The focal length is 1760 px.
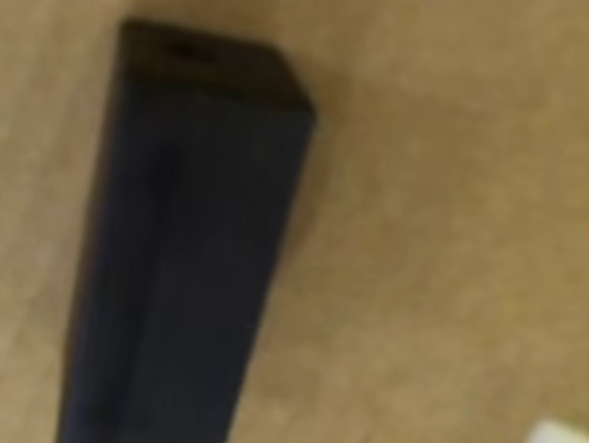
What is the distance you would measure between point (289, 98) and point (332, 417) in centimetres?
6.5

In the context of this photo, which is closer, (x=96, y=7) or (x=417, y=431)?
(x=96, y=7)

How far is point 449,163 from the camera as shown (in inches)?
6.56

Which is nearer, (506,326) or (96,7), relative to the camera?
(96,7)

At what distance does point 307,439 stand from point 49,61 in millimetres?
55

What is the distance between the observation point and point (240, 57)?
0.458ft

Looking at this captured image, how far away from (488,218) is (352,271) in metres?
0.014

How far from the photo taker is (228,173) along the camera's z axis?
129 mm

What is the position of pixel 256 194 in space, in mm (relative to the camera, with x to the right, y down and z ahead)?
(-3, -2, 130)

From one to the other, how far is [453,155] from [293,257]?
0.019m

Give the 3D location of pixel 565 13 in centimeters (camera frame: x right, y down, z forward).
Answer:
(2.4, -1.9, 15.9)

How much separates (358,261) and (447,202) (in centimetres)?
1.1

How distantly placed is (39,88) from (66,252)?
0.021m

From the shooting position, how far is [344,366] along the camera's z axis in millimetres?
181

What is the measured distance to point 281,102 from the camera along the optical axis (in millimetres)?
126

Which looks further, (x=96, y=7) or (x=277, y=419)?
(x=277, y=419)

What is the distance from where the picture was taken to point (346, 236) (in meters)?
0.170

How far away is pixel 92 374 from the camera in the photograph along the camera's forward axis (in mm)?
142

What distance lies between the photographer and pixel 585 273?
17.7cm

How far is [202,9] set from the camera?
0.150m

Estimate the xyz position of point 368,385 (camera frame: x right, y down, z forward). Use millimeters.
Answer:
(8, 17, 182)
